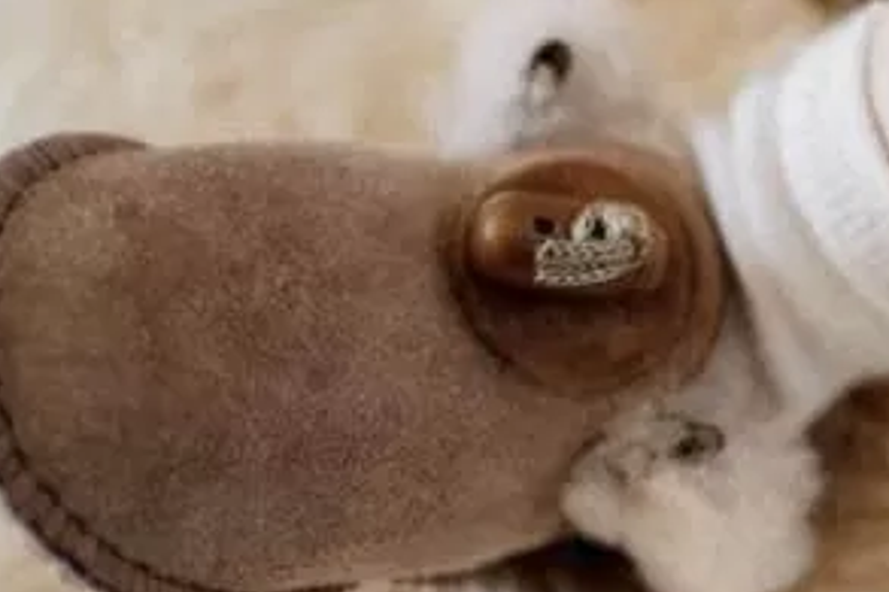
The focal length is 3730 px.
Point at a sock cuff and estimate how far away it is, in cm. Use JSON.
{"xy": [838, 235], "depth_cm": 46.4}
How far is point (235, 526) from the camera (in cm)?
43.4
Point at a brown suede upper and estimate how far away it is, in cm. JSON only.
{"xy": [307, 356], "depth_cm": 44.1}
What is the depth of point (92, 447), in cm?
42.5
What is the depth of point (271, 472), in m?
0.435
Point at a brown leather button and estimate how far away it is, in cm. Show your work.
Position in the image: (587, 265)
Edges: (456, 283), (717, 247)
Apparent size = √((717 − 456)² + (283 − 247)²) = 263 px
Physical size ≈ 3.2 cm
Depth = focal length × physical size / apparent size = 3730 × 3.2 / 263 = 45.4 cm
